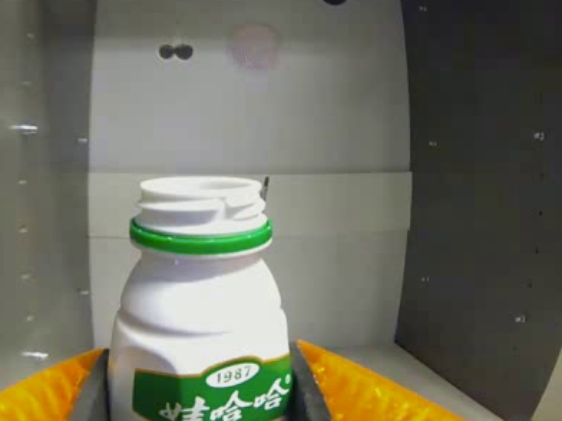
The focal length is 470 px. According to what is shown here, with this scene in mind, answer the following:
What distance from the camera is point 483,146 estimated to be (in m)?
0.385

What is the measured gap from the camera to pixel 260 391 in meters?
0.115

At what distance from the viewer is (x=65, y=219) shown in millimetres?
349

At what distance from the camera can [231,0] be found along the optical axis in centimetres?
44.8

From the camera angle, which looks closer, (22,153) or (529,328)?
(22,153)

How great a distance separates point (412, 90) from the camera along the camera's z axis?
50.2 cm

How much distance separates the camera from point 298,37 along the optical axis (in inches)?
18.61

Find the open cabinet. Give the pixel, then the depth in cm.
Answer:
(257, 42), 46.2 cm

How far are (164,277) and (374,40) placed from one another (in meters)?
0.475

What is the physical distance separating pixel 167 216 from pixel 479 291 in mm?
364

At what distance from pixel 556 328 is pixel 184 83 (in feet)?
1.412

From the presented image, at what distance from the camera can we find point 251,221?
0.378ft

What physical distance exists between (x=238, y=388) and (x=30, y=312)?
208mm

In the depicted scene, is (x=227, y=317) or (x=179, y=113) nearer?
(x=227, y=317)

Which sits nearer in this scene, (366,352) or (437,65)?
(437,65)

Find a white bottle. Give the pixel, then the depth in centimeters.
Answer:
(199, 371), 10.6 centimeters

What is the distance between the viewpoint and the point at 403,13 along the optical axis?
1.621 ft

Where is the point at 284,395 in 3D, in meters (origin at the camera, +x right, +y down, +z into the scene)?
(0.003, 0.061, 0.123)

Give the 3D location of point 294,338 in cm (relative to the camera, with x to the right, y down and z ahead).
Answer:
(2.1, 17.3, 52.8)
